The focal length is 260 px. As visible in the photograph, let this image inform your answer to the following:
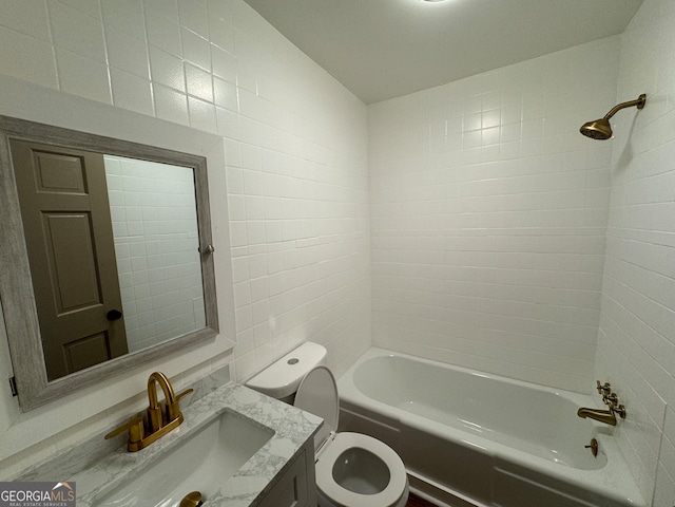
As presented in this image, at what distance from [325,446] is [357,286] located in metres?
1.06

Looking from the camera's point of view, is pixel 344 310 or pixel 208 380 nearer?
pixel 208 380

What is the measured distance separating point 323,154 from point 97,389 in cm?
147

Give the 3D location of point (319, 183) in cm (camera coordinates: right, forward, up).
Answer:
(-11, 161, 43)

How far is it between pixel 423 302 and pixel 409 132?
4.31ft

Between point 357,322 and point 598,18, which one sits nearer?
point 598,18

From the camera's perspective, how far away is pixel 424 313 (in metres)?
2.07

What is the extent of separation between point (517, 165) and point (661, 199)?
2.52 feet

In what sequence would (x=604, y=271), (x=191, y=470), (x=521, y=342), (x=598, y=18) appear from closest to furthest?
1. (x=191, y=470)
2. (x=598, y=18)
3. (x=604, y=271)
4. (x=521, y=342)

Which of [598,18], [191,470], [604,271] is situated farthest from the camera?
[604,271]

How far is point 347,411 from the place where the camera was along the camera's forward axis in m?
1.67

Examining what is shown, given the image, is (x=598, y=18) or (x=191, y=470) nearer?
(x=191, y=470)

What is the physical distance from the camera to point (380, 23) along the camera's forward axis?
1.24 m

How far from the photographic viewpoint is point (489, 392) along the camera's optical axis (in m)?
1.85

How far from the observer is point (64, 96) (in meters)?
0.65

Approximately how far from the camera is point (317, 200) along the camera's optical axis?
1.60 m

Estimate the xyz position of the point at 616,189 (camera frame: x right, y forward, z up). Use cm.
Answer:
(148, 138, 34)

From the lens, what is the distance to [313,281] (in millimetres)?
1603

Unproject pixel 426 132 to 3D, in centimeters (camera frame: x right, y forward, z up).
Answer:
(65, 190, 88)

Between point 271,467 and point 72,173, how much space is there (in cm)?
97

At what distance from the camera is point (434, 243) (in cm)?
197

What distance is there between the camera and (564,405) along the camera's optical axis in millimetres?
1620

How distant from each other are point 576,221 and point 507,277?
49 cm
